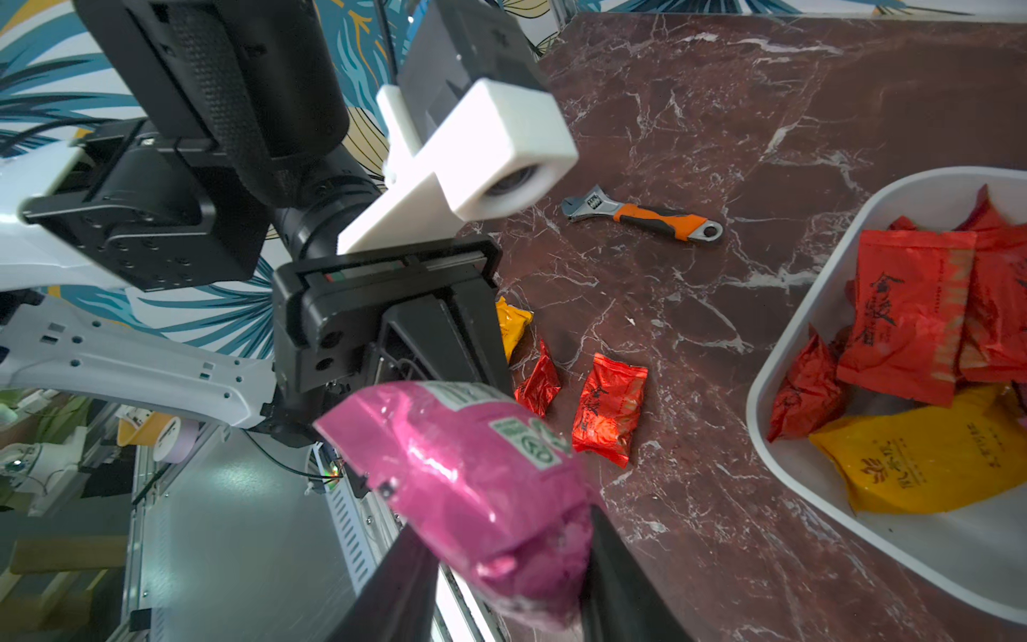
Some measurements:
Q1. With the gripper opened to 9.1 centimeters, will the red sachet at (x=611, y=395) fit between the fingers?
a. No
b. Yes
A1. b

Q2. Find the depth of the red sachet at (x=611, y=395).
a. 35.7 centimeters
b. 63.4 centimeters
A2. a

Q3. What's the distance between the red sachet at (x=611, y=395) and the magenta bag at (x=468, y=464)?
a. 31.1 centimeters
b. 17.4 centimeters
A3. a

